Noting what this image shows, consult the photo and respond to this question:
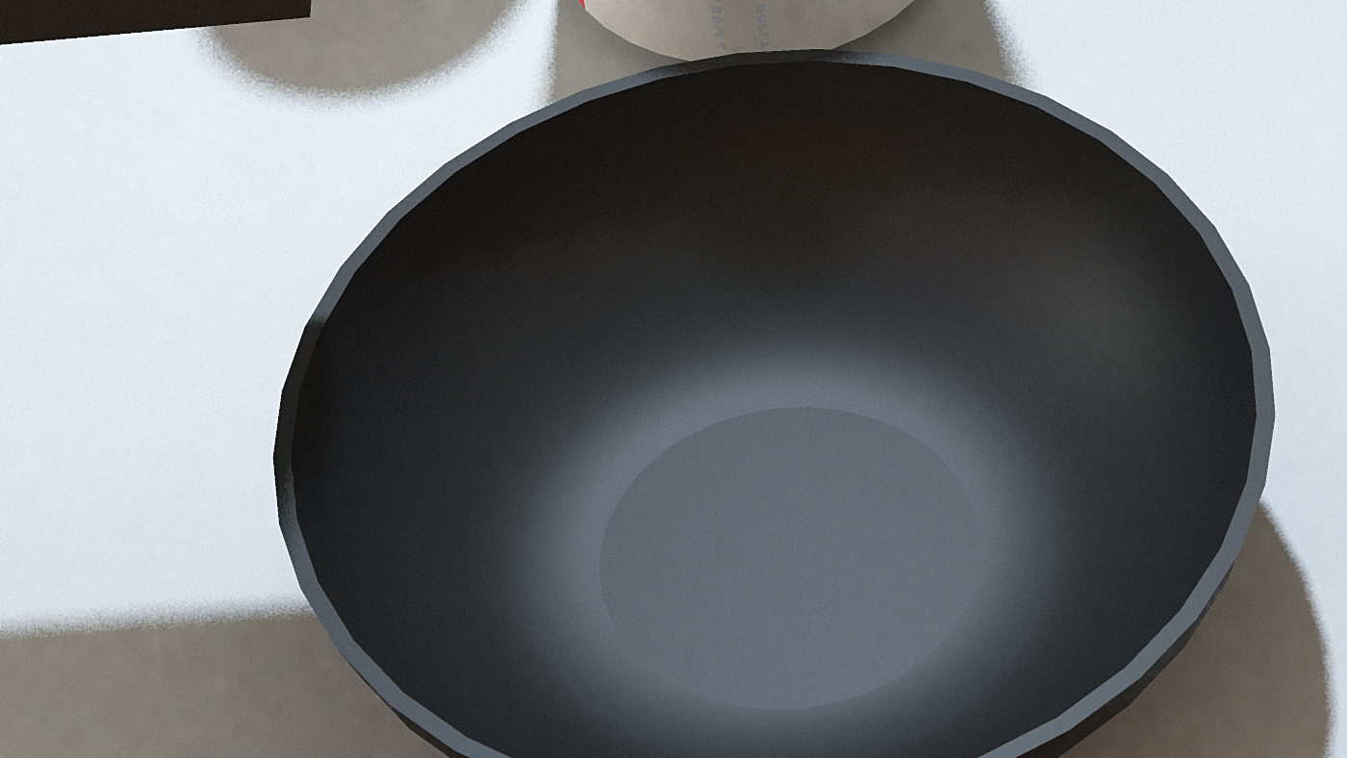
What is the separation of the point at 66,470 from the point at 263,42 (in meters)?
0.111

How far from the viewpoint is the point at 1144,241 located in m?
0.666

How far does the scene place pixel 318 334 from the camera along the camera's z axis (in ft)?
2.159

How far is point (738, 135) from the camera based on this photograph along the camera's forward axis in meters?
0.696

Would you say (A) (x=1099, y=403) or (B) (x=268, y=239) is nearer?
(A) (x=1099, y=403)

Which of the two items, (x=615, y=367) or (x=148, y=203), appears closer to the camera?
(x=615, y=367)

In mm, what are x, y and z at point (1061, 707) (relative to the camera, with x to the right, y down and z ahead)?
(62, 53, 625)

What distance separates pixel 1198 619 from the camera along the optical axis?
604 mm

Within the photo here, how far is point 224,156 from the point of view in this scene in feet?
2.464

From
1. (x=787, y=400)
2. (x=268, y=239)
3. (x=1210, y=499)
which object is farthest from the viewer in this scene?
(x=268, y=239)

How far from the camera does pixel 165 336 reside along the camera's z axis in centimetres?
72.2

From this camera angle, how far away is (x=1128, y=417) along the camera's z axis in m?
0.664

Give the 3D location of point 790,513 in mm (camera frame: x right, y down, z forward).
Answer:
(20, 23, 673)

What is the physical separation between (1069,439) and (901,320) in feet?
0.135

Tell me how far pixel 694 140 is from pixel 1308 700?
0.150 meters

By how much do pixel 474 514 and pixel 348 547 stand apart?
3.2 centimetres

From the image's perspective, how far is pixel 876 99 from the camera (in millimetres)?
690
